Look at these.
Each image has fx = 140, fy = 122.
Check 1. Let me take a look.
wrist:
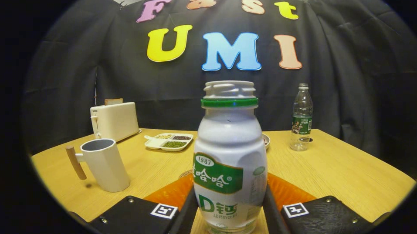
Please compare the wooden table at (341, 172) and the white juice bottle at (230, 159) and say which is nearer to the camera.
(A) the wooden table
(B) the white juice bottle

(B) the white juice bottle

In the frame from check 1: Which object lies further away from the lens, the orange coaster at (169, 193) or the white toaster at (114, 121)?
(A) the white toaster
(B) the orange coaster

(A) the white toaster

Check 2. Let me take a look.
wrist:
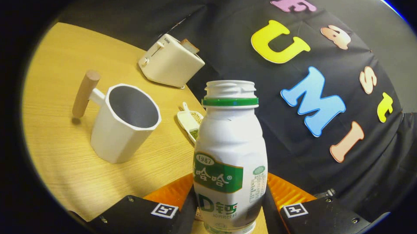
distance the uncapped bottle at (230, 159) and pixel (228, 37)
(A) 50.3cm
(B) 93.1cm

(B) 93.1cm

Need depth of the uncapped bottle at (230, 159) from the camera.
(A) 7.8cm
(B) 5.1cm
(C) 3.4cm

(A) 7.8cm

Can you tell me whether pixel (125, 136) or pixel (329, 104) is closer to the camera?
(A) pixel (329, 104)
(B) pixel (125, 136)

(B) pixel (125, 136)

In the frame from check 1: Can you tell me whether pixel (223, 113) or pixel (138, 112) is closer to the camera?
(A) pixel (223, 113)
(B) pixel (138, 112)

(A) pixel (223, 113)

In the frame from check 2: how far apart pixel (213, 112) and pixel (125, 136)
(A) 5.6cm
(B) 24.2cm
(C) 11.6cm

(C) 11.6cm

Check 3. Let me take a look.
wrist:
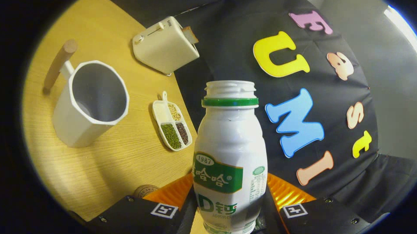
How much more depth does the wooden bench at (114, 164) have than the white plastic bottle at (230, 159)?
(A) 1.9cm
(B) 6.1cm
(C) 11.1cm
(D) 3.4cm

(C) 11.1cm

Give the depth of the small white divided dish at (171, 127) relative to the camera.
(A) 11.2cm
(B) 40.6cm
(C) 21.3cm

(B) 40.6cm

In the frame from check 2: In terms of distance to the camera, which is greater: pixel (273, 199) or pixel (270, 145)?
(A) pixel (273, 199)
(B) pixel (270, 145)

(B) pixel (270, 145)

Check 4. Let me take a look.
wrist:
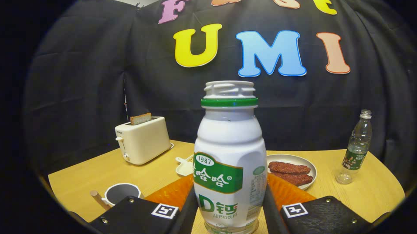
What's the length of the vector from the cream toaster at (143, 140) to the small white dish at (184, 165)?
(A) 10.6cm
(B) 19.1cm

(B) 19.1cm

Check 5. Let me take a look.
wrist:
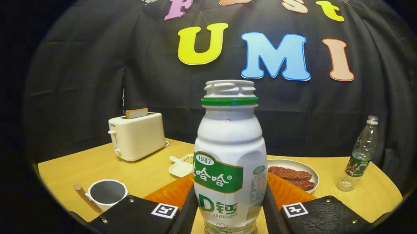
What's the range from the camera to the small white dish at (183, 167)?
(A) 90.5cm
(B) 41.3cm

(B) 41.3cm

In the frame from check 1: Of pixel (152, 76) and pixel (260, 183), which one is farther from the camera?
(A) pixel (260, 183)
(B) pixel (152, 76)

(B) pixel (152, 76)

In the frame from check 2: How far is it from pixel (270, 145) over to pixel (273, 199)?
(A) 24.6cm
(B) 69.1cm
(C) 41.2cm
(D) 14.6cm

(B) 69.1cm

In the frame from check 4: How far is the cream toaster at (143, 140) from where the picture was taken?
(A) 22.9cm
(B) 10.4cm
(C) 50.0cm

(C) 50.0cm

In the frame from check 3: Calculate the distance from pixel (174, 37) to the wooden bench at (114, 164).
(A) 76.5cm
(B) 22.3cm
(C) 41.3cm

(C) 41.3cm

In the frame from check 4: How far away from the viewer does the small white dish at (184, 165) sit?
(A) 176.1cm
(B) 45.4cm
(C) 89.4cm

(B) 45.4cm

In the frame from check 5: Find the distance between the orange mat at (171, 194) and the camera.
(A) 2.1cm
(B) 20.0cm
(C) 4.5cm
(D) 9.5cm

(D) 9.5cm

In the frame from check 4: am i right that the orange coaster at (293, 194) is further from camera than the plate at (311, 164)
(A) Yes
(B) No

(B) No

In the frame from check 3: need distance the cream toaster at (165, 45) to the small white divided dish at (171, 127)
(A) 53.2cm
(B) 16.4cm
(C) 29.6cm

(C) 29.6cm

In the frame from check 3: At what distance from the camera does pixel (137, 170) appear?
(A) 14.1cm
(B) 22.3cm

(B) 22.3cm

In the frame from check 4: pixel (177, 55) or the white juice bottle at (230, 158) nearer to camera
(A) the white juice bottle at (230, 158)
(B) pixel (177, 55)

(A) the white juice bottle at (230, 158)

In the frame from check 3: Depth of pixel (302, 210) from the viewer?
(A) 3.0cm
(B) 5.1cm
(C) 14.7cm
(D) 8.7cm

(B) 5.1cm

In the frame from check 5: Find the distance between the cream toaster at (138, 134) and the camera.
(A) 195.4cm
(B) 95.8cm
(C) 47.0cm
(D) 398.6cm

(C) 47.0cm

